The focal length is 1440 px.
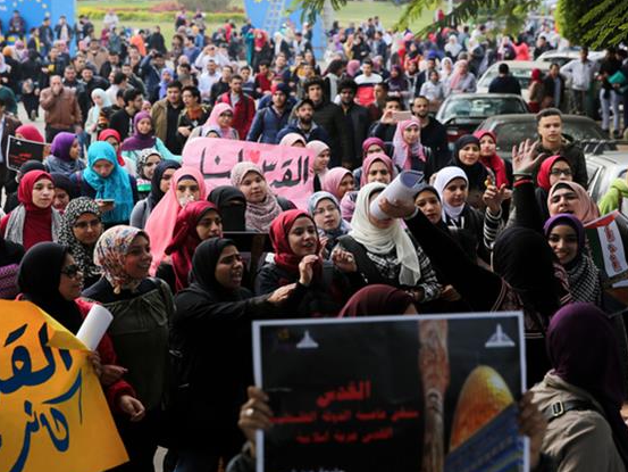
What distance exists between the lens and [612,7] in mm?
3979

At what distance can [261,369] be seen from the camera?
3515 millimetres

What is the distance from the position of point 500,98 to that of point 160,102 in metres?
7.95

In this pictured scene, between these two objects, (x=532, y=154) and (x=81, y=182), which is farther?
(x=81, y=182)

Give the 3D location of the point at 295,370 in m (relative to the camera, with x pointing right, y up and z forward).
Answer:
(-0.04, -0.33, 3.56)

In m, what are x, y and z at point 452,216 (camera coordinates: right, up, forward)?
(0.90, 0.13, 9.36)

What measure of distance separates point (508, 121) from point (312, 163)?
7.02m

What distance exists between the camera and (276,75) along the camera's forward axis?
30.5m

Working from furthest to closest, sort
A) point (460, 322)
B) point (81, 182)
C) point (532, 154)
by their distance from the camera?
point (81, 182), point (532, 154), point (460, 322)

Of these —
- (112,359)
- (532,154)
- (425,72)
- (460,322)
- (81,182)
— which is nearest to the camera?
(460,322)

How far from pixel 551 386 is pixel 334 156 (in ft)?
34.7

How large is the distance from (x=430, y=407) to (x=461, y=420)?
3.3 inches

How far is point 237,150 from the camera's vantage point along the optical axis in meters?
12.0

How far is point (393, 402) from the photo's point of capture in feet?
12.0

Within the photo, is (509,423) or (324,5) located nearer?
(509,423)

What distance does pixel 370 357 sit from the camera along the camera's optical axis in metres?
3.62

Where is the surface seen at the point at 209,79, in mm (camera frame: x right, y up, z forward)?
(-2027, 3040, 27888)

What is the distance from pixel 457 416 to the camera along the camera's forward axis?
3.67 meters

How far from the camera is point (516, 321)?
146 inches

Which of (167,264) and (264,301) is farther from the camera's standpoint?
(167,264)

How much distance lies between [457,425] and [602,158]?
30.7 ft

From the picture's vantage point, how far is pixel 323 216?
29.0 ft

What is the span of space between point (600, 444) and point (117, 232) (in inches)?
103
